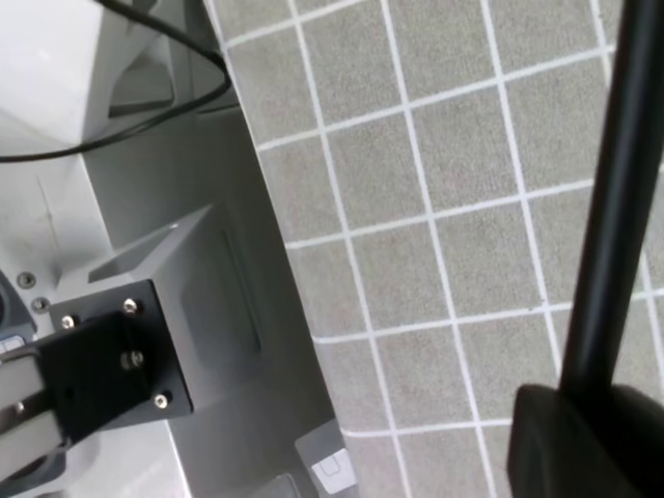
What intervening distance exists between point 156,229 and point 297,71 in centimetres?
24.4

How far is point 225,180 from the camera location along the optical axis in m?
0.546

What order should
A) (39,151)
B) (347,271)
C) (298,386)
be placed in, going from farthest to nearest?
1. (298,386)
2. (39,151)
3. (347,271)

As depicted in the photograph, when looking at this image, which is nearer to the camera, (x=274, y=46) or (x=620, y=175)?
(x=620, y=175)

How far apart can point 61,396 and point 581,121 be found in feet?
0.849

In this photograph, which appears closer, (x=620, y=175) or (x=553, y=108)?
(x=620, y=175)

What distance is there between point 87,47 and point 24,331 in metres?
0.191

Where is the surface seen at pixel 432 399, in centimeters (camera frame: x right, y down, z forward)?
(5.4, 6.4, 30.5)

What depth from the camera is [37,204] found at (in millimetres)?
478

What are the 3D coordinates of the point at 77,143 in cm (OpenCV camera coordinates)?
(-17.6, -9.0, 46.0)

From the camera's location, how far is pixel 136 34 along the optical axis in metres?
0.421

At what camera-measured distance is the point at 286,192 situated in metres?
0.308

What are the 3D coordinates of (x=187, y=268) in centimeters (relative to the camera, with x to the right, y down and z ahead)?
(-8.6, 0.0, 40.6)

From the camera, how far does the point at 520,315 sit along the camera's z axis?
28.3 cm

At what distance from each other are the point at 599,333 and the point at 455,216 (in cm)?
19.3

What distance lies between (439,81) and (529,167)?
0.054 meters

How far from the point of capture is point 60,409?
0.962 feet

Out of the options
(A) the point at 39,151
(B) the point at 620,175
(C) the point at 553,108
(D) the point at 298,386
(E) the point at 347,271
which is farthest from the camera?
(D) the point at 298,386

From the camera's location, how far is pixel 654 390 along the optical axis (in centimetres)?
26.8

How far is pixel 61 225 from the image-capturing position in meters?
0.476

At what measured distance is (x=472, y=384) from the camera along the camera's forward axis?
0.297m

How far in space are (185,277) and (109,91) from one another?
15.1cm

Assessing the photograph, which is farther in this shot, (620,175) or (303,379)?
(303,379)
